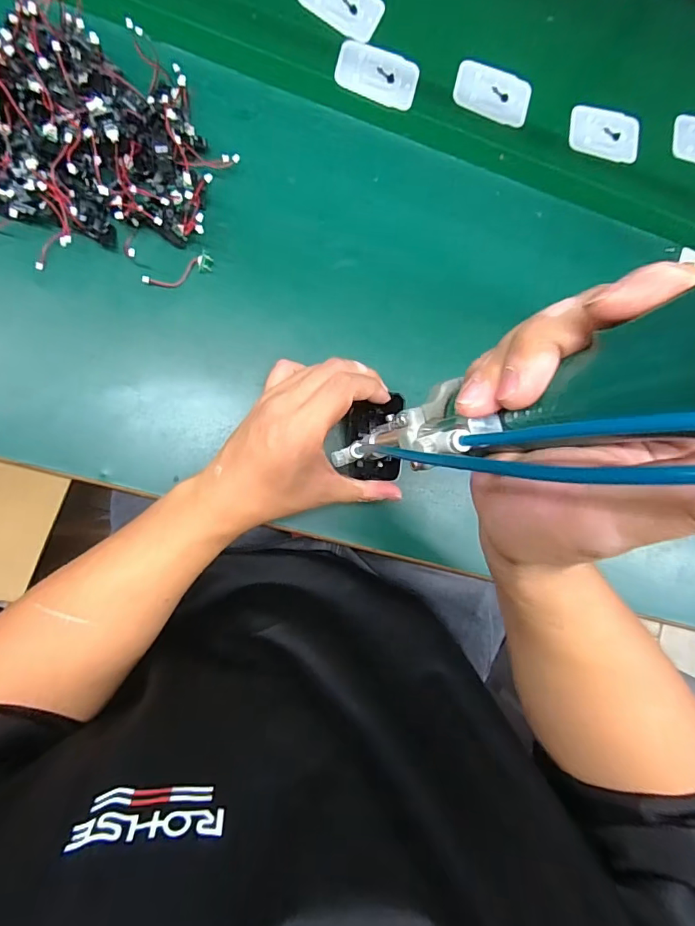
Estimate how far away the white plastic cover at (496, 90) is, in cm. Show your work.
Endpoints: (454, 82), (529, 106)
Physical span ≈ 7.0 cm
Span in pixels = sqrt((529 - 454)^2 + (106 - 82)^2) = 79 px
Focal length ≈ 480 px
Distance from the camera = focal length * physical span / span in pixels = 480 * 7.0 / 79 = 42.5 cm
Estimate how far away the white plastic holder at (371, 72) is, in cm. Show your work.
Endpoints: (336, 63), (416, 89)
Physical span ≈ 7.2 cm
Span in pixels = sqrt((416 - 336)^2 + (89 - 63)^2) = 84 px
Distance from the camera = focal length * physical span / span in pixels = 480 * 7.2 / 84 = 41.1 cm
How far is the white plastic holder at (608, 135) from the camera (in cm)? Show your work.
Endpoints: (569, 127), (638, 142)
Physical span ≈ 6.6 cm
Span in pixels = sqrt((638 - 569)^2 + (142 - 127)^2) = 71 px
Distance from the camera = focal length * physical span / span in pixels = 480 * 6.6 / 71 = 44.6 cm
